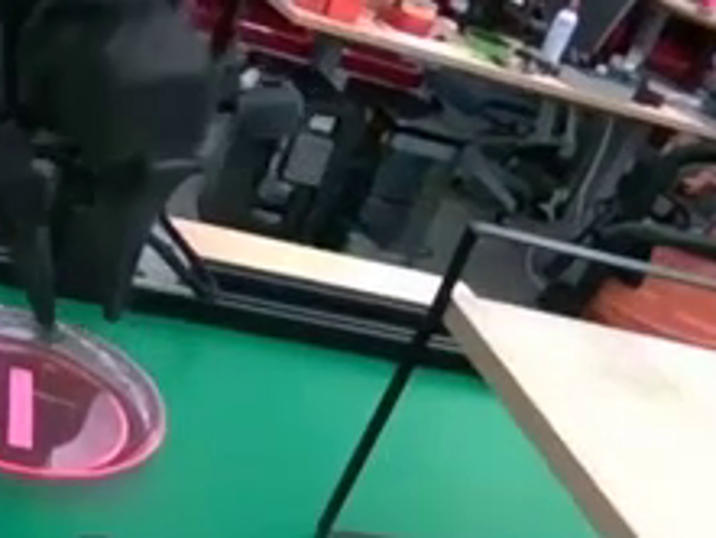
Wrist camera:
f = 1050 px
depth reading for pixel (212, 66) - 0.36 m
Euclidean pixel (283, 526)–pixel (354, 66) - 2.85 m
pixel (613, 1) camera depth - 3.72 m
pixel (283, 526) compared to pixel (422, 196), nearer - pixel (283, 526)
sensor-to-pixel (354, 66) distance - 3.28 m
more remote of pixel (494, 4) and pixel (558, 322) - pixel (494, 4)
